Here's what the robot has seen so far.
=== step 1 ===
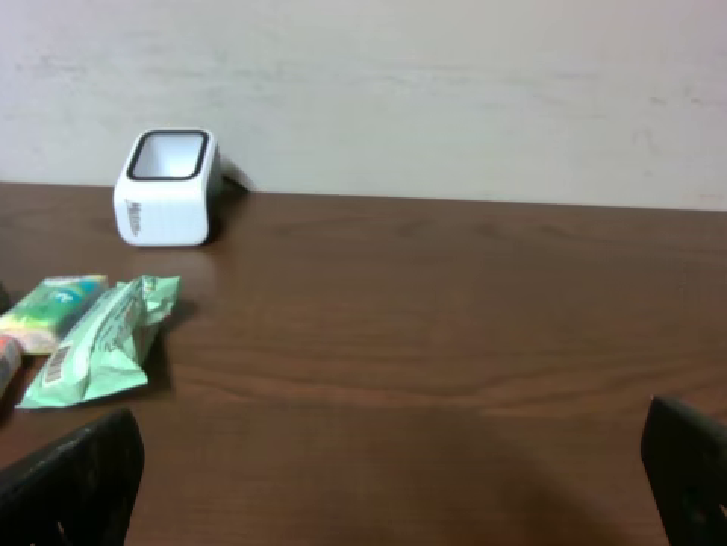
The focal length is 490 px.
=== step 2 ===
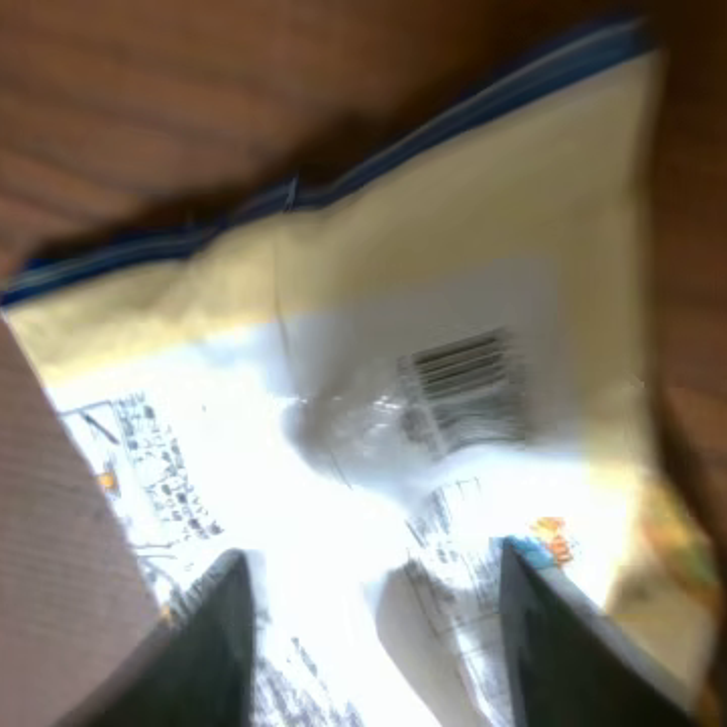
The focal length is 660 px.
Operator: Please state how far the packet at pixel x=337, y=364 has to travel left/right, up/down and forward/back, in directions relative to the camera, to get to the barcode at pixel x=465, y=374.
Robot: Right 2.6 centimeters; down 0.2 centimeters; back 0.1 centimeters.
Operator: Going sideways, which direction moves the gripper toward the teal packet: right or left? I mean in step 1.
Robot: Left.
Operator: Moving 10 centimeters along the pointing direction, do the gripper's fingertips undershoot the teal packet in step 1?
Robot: Yes.
